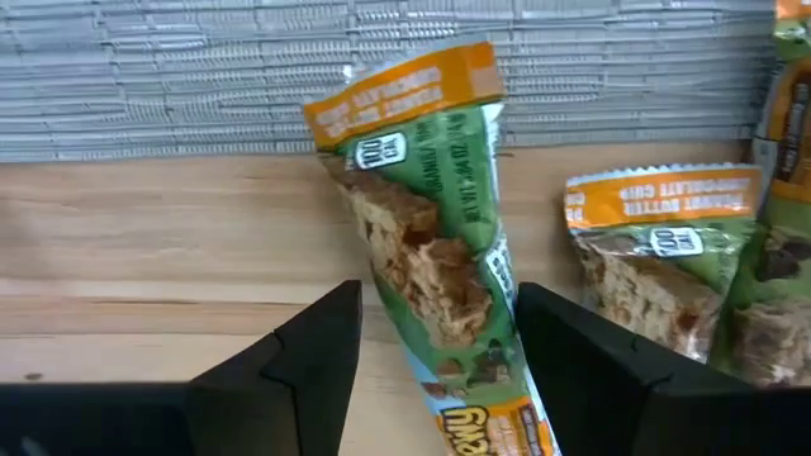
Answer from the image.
gap fingertips the green bar @ (x=436, y=285): 0.021 meters.
